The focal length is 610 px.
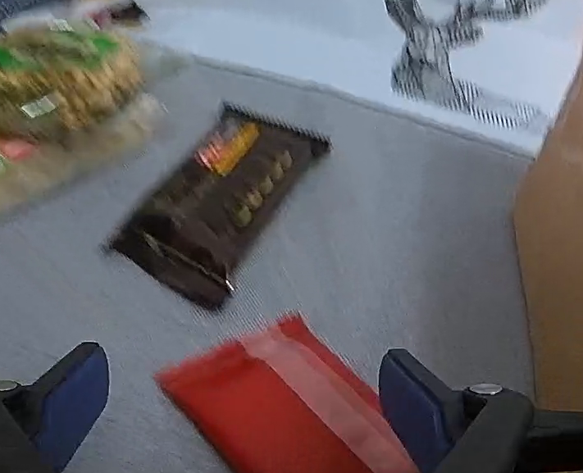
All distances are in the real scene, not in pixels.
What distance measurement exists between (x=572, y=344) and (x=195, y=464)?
13.1cm

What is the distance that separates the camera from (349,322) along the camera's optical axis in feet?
0.748

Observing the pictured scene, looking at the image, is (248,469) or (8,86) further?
(8,86)

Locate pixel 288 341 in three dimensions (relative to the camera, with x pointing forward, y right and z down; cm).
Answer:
(21.0, -0.1, 3.6)

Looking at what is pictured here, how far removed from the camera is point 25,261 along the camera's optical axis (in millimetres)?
216

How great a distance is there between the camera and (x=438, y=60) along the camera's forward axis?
439 millimetres

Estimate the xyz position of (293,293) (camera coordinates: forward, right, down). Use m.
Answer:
(0.235, 0.001, 0.022)

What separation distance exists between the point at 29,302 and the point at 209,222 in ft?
0.245

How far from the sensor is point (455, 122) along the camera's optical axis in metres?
0.370

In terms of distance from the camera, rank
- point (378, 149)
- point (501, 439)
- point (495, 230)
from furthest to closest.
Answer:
point (378, 149) > point (495, 230) > point (501, 439)

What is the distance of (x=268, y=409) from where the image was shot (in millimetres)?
183

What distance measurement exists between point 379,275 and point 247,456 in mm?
106

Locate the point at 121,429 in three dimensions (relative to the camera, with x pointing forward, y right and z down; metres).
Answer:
(0.176, -0.051, 0.059)

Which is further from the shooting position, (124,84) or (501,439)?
(124,84)

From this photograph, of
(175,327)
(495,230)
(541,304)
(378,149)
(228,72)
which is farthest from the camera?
(228,72)

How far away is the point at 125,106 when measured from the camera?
0.251 m

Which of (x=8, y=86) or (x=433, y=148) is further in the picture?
(x=433, y=148)

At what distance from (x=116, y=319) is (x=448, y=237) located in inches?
6.10

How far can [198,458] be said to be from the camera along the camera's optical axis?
17.3 cm

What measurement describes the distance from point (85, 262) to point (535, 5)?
40.0cm

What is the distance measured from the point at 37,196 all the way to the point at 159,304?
0.248ft

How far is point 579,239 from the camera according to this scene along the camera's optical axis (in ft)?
0.698

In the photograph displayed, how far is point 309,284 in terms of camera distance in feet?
0.786
